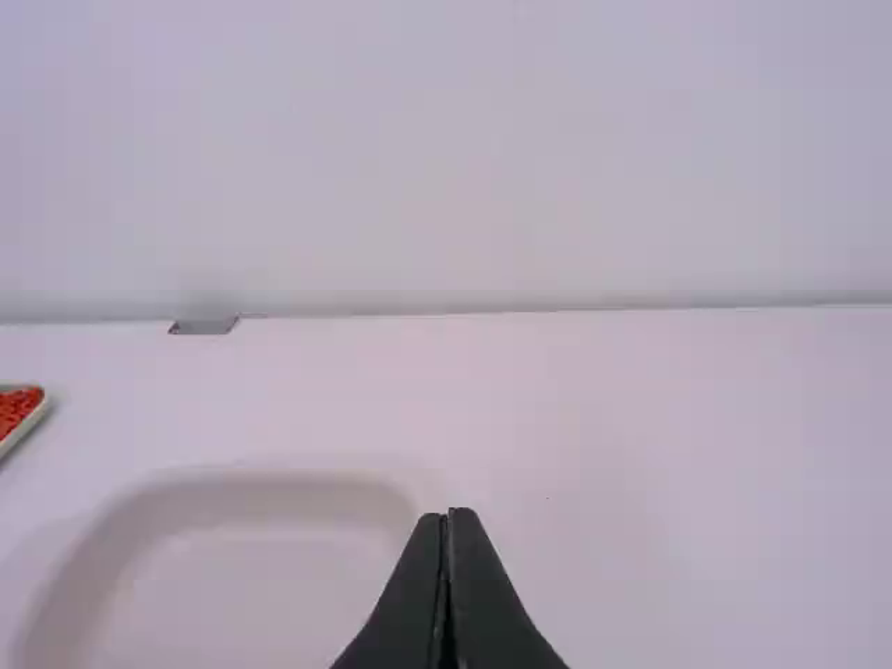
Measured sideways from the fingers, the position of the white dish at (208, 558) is 0.142 meters to the left.
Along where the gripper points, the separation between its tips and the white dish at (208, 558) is 0.161 meters.
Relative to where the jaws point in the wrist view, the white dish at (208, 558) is 0.182 meters down.
